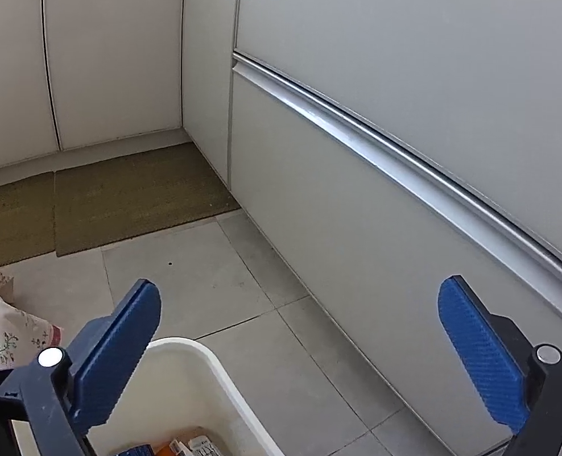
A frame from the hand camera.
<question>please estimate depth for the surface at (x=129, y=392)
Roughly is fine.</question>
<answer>311 mm</answer>
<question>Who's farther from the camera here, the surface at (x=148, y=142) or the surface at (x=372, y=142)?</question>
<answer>the surface at (x=148, y=142)</answer>
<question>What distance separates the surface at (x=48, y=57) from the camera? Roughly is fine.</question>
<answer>691 mm</answer>
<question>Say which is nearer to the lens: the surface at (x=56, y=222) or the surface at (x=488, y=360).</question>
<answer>the surface at (x=488, y=360)</answer>
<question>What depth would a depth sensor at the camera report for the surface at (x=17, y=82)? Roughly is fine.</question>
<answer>681 mm</answer>
